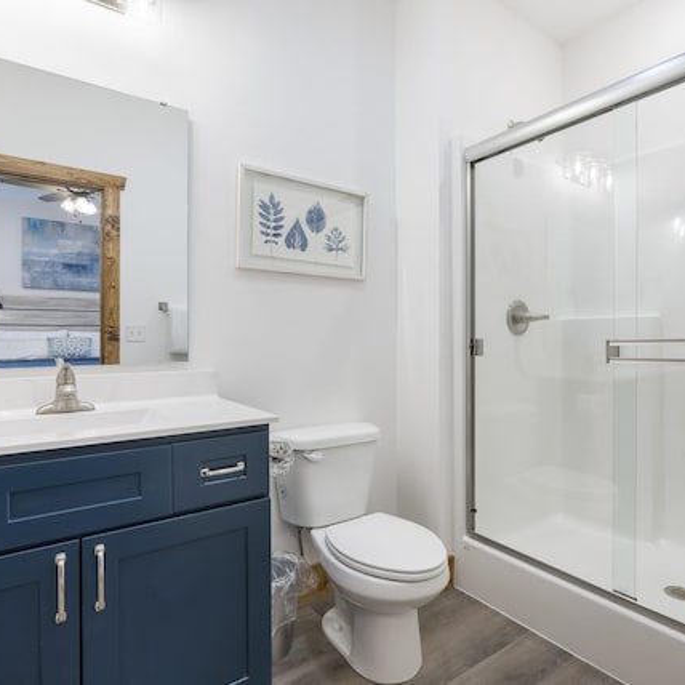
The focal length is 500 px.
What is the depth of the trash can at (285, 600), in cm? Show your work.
Edge pixels: (282, 552), (282, 659)
True size ≈ 34.9 cm
Size in pixels = 659 − 552 = 107 px
Distance = focal length × true size / size in pixels = 500 × 34.9 / 107 = 163.1 cm
